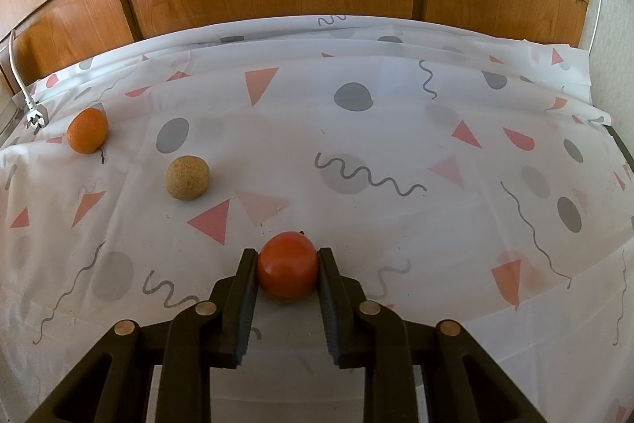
<question>Is the tomato @ <288, 265> too wide for a 4.9 centimeters grip? Answer yes or no.</question>
<answer>No.</answer>
<question>In the image, going from the orange @ <87, 130> to the tomato @ <288, 265>, is the direction up or down?</question>
<answer>Down.</answer>
<question>The orange @ <87, 130> is fixed. To meet it, should the tomato @ <288, 265> go farther from the camera or closer to the camera? Reply with one of those two words.</question>
<answer>Farther.</answer>
<question>State whether the tomato @ <288, 265> lies to the right or left of the orange @ <87, 130> as seen in the image.</question>
<answer>Right.</answer>
